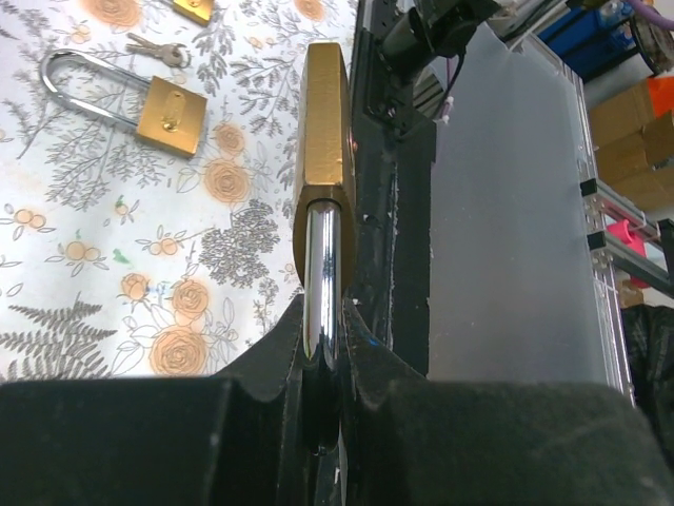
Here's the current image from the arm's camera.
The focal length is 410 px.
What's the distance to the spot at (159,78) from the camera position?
The spot at (159,78) appears at a camera distance of 0.326 m.
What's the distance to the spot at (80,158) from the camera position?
The spot at (80,158) appears at a camera distance of 0.292 m.
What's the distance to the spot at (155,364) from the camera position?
The spot at (155,364) appears at a camera distance of 0.283 m.
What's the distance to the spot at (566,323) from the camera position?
The spot at (566,323) appears at a camera distance of 0.597 m.
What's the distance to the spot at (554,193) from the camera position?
The spot at (554,193) appears at a camera distance of 0.686 m.
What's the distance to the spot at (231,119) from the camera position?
The spot at (231,119) appears at a camera distance of 0.370 m.
